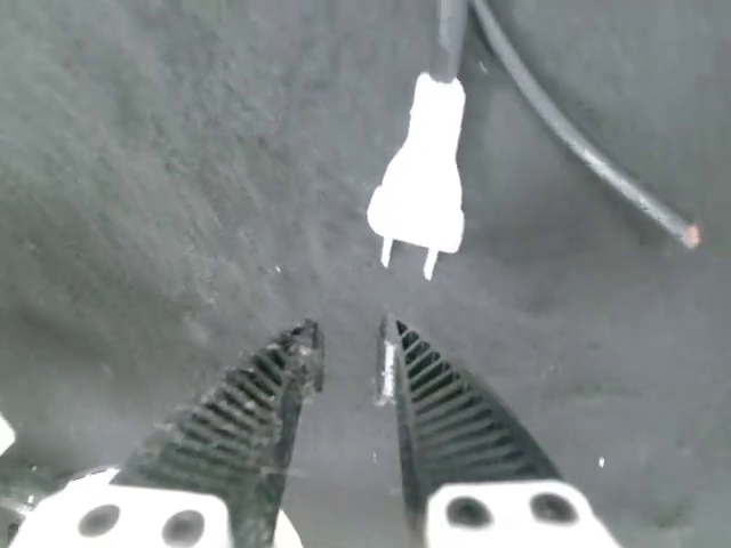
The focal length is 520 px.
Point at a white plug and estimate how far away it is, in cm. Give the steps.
Location: (415, 208)
Endpoints: (409, 242), (457, 80)
Size in pixels = √((457 - 409)² + (242 - 80)²) = 169 px
Physical size ≈ 4.4 cm
Distance = focal length · physical size / size in pixels = 520 · 4.4 / 169 = 13.5 cm
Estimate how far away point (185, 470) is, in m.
0.084
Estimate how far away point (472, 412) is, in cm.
9.5
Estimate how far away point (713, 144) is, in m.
0.126
